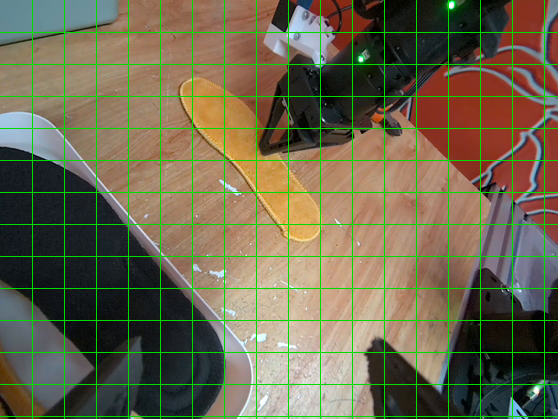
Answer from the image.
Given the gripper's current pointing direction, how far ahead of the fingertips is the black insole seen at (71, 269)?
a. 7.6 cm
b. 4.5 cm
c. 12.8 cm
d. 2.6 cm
a
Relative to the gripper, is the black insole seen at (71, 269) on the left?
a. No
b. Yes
b
